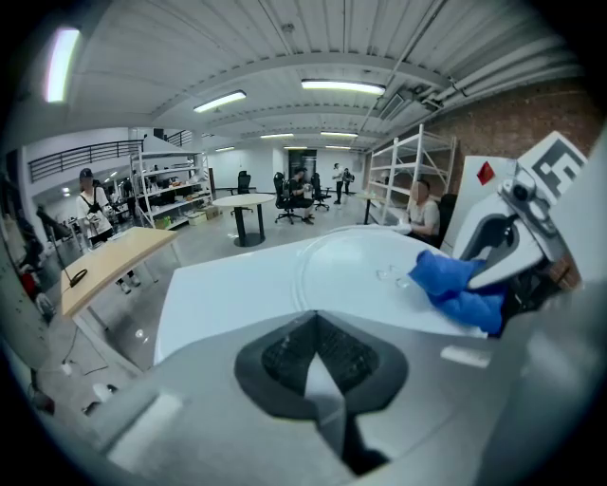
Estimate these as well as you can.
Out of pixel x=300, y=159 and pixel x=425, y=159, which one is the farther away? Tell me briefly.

Pixel x=300, y=159 is the farther one.

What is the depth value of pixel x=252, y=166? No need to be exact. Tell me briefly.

Its depth is about 17 ft.

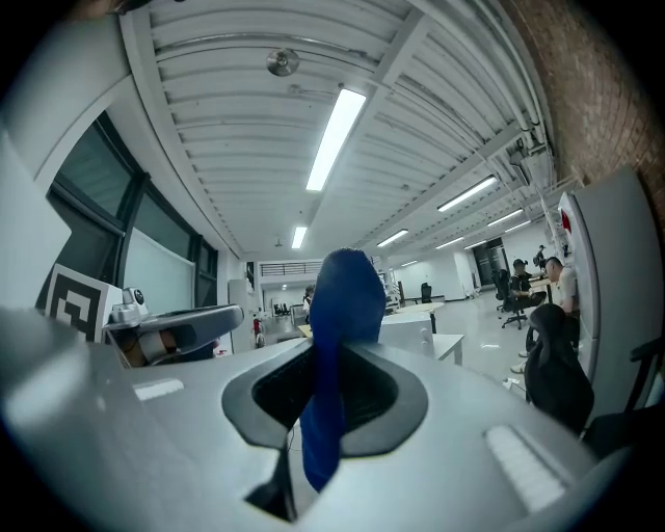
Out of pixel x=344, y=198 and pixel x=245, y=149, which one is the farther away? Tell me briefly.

Pixel x=344, y=198 is the farther one.

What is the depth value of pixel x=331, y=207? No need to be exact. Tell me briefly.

Its depth is about 9 ft.

